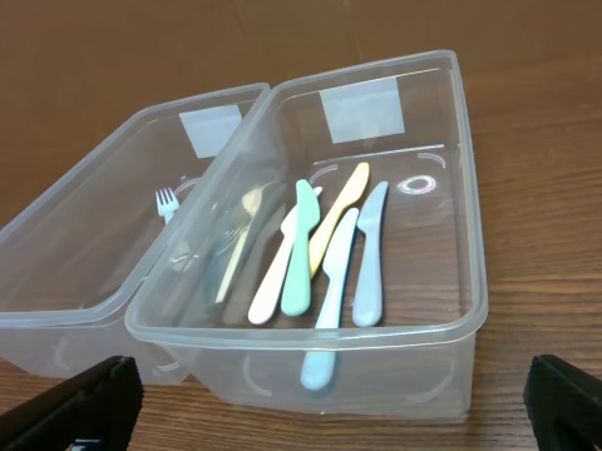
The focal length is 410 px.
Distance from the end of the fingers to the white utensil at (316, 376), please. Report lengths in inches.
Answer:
4.7 inches
